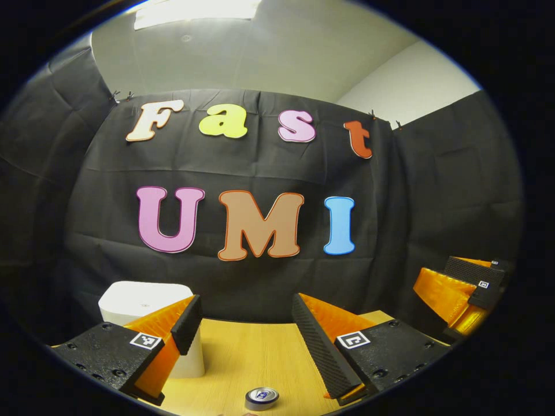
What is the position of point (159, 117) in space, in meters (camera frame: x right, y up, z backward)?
(-0.567, 0.529, -0.669)

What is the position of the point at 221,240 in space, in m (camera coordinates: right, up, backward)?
(-0.204, -0.136, -0.644)

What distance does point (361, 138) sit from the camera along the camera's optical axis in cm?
79.2

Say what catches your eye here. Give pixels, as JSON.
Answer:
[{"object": "pop can", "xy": [261, 397]}, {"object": "wooden table", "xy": [237, 352]}, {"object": "white desktop bin", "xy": [142, 300]}]

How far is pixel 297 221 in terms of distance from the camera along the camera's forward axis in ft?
2.307

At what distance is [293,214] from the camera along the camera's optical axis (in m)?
0.700

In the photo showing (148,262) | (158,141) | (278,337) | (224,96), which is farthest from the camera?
(224,96)

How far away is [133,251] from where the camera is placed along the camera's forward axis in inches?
21.96

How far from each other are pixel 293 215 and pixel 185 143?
58.0cm

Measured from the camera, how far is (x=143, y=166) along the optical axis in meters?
0.617

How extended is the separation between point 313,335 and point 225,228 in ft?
1.972

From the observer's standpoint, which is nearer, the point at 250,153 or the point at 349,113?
the point at 250,153

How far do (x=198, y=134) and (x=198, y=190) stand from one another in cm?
30.3

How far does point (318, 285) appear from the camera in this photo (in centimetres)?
68.6

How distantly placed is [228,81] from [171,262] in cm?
212.8

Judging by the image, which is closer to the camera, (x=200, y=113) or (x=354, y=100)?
(x=200, y=113)

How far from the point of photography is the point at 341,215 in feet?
2.372

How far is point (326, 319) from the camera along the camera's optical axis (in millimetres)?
99
